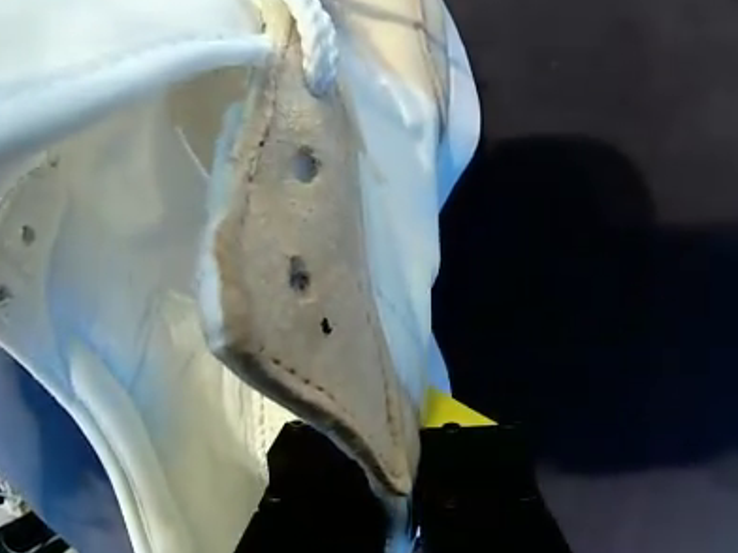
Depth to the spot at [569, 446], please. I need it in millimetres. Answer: 134mm
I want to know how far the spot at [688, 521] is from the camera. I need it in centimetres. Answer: 11.7cm
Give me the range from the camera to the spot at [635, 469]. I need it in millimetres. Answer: 125mm
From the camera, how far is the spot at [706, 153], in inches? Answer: 4.0in
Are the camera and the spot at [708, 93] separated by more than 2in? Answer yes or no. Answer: Yes
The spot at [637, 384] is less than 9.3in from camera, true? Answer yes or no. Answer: Yes
